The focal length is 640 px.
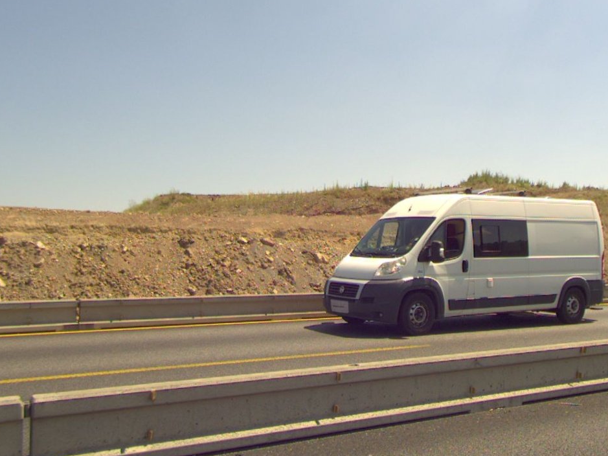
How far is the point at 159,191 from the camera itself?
72180 millimetres

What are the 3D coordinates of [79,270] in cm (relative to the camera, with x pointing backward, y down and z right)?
(-1564, 100, -548)

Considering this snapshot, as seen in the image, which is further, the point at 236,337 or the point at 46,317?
the point at 46,317

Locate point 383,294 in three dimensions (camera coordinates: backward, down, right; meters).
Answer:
(-11.43, 1.15, 1.44)

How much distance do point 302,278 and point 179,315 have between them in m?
7.13

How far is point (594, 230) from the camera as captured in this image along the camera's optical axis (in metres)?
13.2

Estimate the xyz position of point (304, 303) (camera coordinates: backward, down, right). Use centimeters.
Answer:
(-1314, 149, 0)

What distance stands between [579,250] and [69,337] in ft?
32.2

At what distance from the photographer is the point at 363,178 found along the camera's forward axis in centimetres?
6557

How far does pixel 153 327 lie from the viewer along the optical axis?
34.6 ft

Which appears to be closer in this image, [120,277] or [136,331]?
[136,331]

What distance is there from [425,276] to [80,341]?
564 cm

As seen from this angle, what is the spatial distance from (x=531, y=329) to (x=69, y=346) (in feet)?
24.6

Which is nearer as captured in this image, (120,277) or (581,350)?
(581,350)

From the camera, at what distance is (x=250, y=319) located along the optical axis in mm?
11923

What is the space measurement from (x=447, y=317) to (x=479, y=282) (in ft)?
3.14

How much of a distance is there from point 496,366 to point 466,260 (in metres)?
5.53

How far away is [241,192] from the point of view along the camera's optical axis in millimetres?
70521

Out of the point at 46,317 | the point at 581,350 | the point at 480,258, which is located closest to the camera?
the point at 581,350

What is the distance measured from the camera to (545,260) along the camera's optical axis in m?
12.4

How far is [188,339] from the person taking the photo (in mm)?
9412

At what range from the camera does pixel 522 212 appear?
1221 cm

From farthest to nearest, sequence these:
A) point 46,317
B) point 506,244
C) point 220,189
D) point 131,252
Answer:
1. point 220,189
2. point 131,252
3. point 506,244
4. point 46,317
